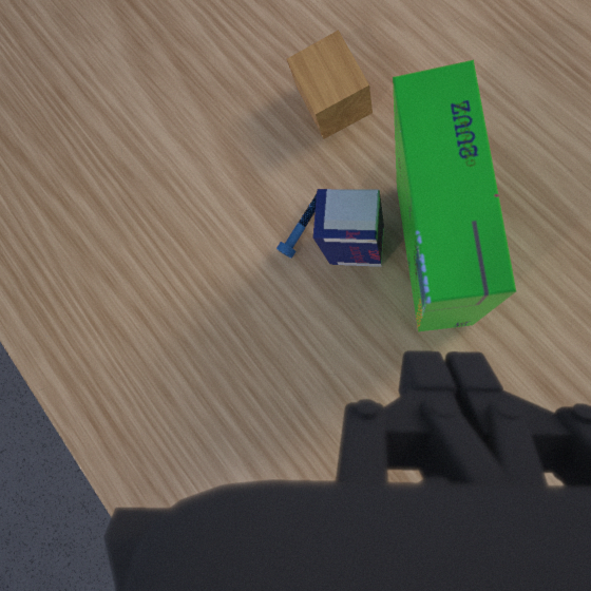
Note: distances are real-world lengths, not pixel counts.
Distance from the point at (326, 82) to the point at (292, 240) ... 9.3 cm
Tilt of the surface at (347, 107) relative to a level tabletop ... 90°
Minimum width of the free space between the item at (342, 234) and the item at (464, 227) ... 1.1 cm
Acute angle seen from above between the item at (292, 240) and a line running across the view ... 57°
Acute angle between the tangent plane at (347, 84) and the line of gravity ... 90°
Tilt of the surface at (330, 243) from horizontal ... 89°
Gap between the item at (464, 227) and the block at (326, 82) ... 5.0 cm
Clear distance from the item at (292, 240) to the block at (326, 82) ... 3.8 cm
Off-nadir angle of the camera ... 15°
